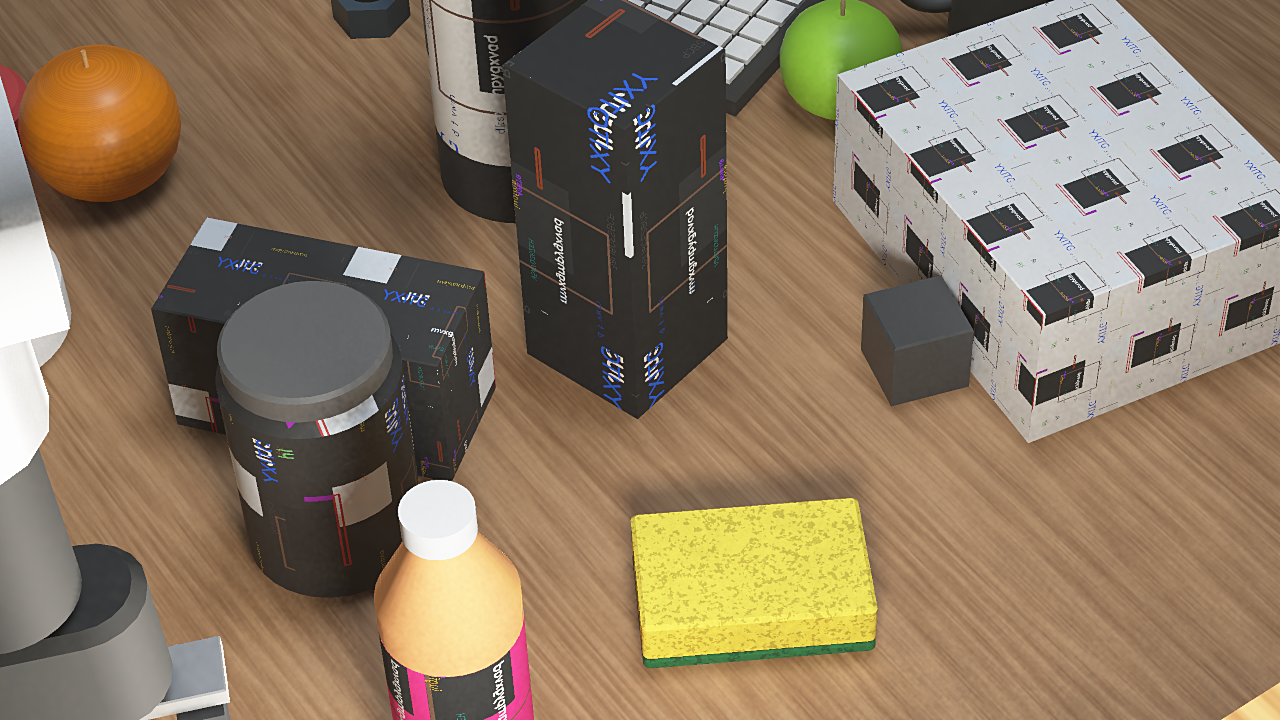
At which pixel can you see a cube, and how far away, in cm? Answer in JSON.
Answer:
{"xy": [916, 340], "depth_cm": 124.9}

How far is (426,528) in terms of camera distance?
3.309ft

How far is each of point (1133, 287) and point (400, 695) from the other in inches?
15.54

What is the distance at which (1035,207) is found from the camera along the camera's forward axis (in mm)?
1243

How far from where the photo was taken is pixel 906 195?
1288 mm

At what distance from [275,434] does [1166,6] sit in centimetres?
62.8

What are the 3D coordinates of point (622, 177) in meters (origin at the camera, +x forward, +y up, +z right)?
(1.162, 0.081, -0.008)

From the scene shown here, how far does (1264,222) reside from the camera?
123.1 cm

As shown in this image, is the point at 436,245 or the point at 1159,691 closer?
the point at 1159,691

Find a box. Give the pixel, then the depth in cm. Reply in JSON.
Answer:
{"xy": [620, 199], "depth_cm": 117.3}

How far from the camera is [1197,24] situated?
4.832 feet

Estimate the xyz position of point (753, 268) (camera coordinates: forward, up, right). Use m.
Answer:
(1.346, 0.047, 0.058)

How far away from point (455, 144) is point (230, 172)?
0.453 feet

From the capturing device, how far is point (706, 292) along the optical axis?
4.165 ft

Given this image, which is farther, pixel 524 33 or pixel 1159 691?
pixel 524 33

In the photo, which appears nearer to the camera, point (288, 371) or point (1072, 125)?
point (288, 371)

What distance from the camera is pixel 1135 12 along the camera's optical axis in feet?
4.862

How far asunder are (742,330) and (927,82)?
0.508 ft

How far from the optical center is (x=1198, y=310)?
124.6 centimetres
